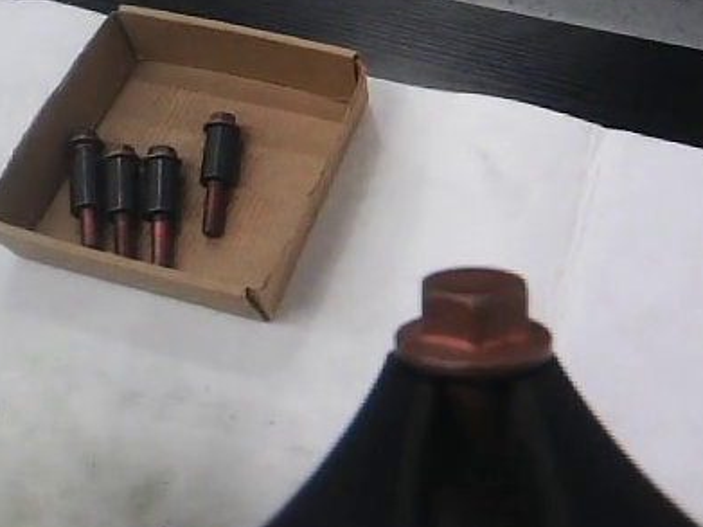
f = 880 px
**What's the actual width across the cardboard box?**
Around 17 cm across.

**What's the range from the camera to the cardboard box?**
50 cm from the camera.

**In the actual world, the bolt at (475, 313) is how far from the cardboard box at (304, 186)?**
41 cm

